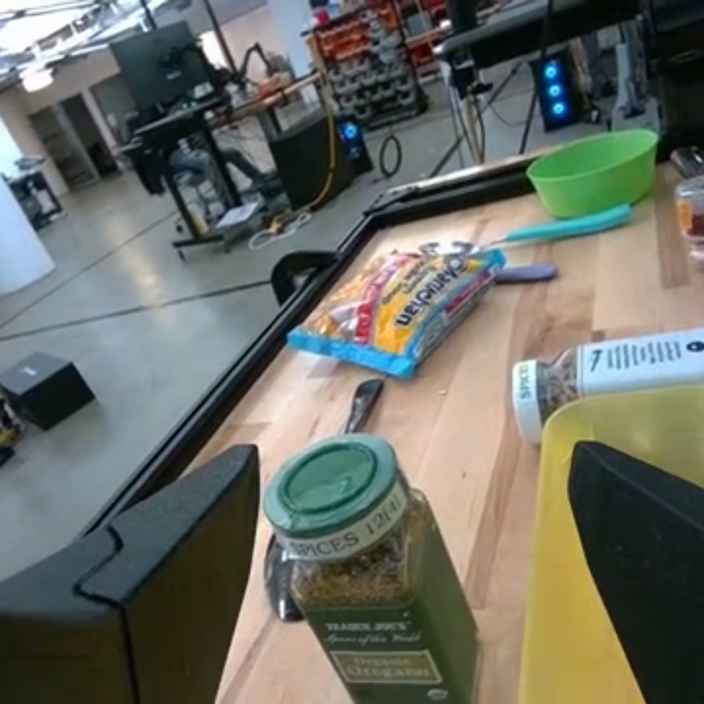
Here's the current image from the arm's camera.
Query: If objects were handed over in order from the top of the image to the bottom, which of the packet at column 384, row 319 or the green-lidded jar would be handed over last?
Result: The green-lidded jar.
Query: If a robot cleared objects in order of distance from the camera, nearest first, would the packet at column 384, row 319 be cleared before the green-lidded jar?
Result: No.
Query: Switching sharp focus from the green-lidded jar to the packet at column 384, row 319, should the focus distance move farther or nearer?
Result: Farther.
